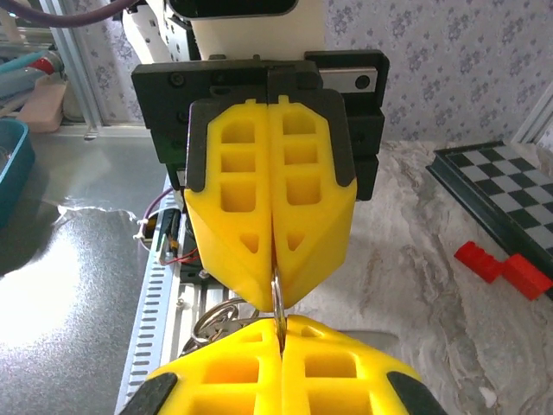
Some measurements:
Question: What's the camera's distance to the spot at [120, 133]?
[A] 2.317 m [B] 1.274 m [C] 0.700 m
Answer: C

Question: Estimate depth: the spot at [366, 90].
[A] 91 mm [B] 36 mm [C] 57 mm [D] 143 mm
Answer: D

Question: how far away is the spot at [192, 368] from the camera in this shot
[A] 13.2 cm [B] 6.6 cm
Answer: B

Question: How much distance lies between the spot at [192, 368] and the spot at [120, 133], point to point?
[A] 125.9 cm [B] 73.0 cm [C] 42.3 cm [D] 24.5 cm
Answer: B

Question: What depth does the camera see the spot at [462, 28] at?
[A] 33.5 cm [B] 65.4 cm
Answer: B

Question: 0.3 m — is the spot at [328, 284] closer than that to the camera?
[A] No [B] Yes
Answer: A

